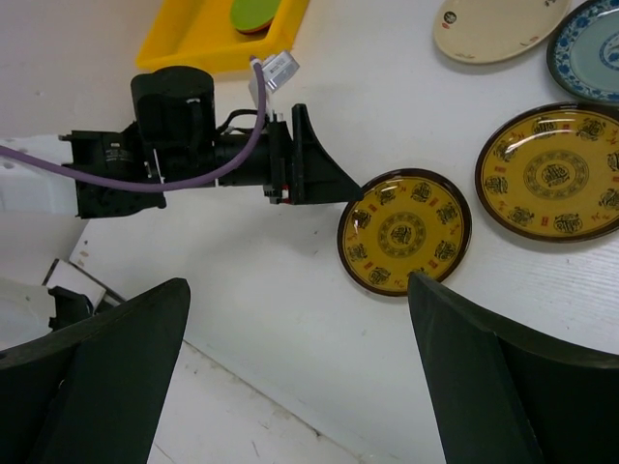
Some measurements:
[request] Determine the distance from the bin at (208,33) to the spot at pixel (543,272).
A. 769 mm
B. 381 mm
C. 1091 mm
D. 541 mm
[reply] A
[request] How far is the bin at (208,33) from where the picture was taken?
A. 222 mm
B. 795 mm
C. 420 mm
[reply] B
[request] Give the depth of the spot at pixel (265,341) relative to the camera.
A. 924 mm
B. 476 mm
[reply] B
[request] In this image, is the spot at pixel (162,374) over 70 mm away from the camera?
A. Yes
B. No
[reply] A
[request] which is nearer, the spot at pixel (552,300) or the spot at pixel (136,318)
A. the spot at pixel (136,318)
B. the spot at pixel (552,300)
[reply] A
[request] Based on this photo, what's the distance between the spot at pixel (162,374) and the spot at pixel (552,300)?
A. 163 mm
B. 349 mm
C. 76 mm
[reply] B
